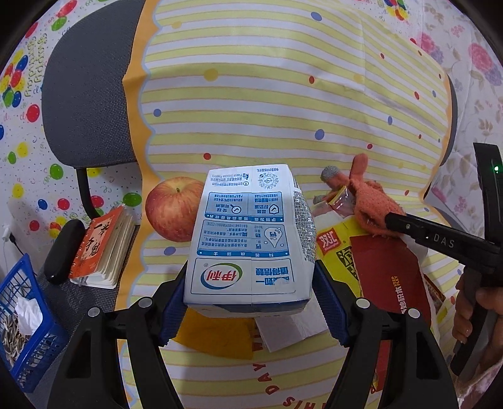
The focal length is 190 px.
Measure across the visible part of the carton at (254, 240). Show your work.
Real size ≈ 7.2 cm
Endpoints: (191, 240), (315, 240)
Size in the image = 315 − 191 = 124 px
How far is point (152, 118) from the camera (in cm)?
17.8
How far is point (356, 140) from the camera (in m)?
0.232
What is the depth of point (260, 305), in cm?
8.4
